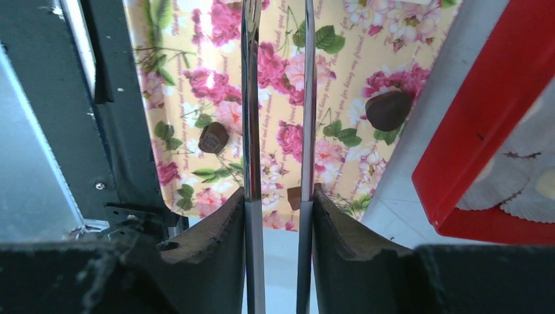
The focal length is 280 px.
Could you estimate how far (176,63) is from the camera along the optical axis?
8.75 inches

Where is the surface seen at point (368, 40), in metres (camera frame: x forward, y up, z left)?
(0.200, 0.083, -0.063)

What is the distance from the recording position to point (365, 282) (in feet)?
0.17

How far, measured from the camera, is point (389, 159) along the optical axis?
9.80 inches

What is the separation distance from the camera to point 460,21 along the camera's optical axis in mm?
192

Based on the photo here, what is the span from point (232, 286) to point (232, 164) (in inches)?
7.68

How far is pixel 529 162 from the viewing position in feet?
0.77

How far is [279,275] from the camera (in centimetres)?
41.7

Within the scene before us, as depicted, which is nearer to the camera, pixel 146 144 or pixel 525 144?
pixel 525 144

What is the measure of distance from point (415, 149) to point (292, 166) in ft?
0.38

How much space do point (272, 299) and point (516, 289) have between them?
19.28 inches

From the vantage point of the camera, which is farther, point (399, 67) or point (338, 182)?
point (338, 182)

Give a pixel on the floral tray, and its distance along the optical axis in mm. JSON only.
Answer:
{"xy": [196, 78], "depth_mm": 228}

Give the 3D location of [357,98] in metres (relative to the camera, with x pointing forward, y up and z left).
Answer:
(0.228, 0.048, -0.063)

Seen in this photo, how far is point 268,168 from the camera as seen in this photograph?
28.1 centimetres

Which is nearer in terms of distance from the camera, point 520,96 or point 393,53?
point 520,96

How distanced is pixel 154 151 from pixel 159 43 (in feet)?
0.33

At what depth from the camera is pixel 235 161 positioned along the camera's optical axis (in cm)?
27.9
